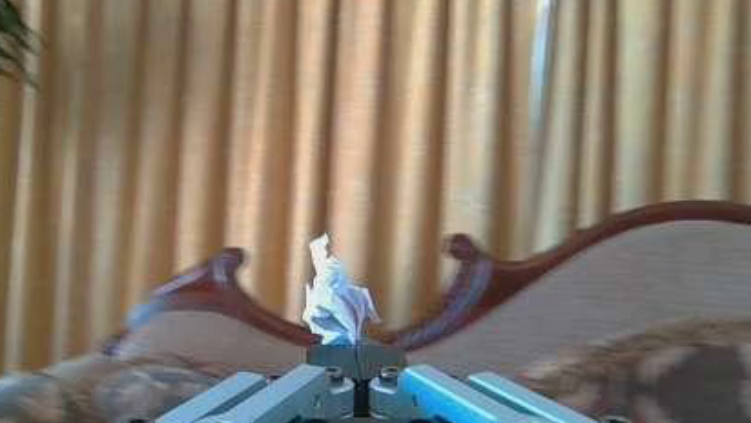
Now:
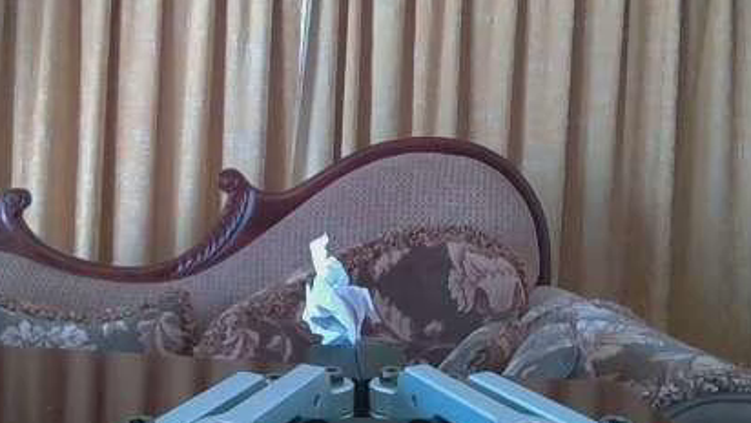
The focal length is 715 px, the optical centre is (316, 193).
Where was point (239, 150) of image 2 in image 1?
[465, 208]
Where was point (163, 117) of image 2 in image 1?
[380, 167]
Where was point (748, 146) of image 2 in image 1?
out of view
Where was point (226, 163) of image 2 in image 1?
[452, 224]
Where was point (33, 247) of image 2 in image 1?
[249, 309]
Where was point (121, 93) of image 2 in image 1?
[337, 142]
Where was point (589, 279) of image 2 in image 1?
out of view
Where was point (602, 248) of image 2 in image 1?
out of view
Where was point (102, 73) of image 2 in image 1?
[319, 121]
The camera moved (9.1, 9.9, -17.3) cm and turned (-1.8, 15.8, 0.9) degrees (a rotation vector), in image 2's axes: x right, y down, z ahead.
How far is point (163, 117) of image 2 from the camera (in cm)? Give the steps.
In image 1: (380, 167)
Lens distortion: small
Corrected for the turn = (380, 167) rotated by (1.8, -15.8, -0.9) degrees = (180, 144)
Shift in y = 144 - 117 = 27 px
Pixels from centre = 144 - 193 = -49 px
Depth = (focal length * move down - pixels from centre * move ahead) / shift = (715 * 9.9 - (-49) * (-17.3)) / 27 = (7078.5 - 847.7) / 27 = 6230.8 / 27 = 230.8 cm
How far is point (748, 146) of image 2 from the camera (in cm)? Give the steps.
In image 1: out of view, so can't triangulate
Depth by eye: about 231.7 cm
